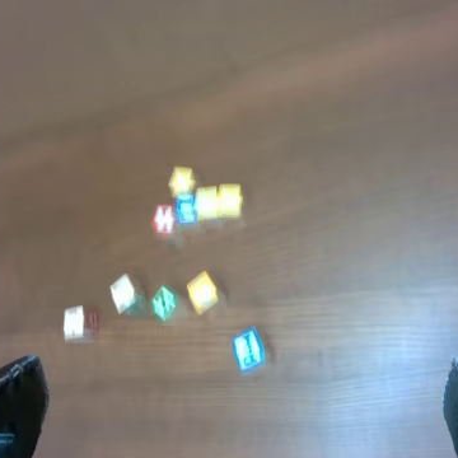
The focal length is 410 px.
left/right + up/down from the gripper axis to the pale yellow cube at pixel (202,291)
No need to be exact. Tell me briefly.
You'd move 0.05 m left and 0.20 m down.

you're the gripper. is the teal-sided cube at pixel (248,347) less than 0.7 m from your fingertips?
yes

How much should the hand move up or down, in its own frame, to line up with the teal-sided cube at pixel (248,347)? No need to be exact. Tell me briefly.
Move 0.22 m down.

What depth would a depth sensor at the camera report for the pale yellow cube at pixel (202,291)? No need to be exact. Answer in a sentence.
The camera is separated from the pale yellow cube at pixel (202,291) by 0.48 m.

